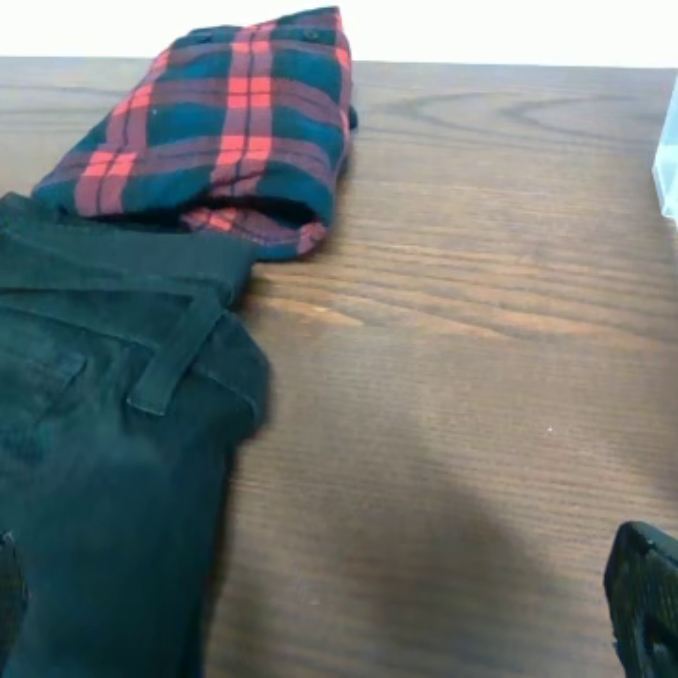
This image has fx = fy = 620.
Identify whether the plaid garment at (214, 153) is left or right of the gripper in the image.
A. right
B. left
B
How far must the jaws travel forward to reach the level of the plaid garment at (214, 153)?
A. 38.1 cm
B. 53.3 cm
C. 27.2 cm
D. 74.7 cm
C
